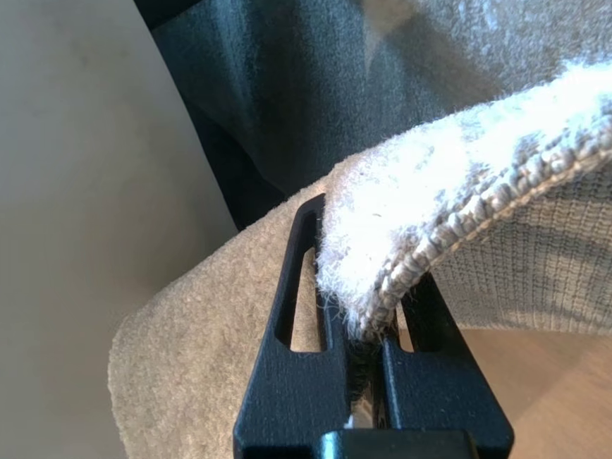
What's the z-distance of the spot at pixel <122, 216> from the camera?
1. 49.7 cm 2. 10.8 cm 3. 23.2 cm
3.
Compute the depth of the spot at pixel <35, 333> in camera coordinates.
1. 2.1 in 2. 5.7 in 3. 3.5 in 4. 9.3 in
4.
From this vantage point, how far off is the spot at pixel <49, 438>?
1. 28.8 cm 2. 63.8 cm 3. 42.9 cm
1.
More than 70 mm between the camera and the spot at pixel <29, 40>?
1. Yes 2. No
1.
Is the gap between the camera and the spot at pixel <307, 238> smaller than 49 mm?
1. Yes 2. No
2.
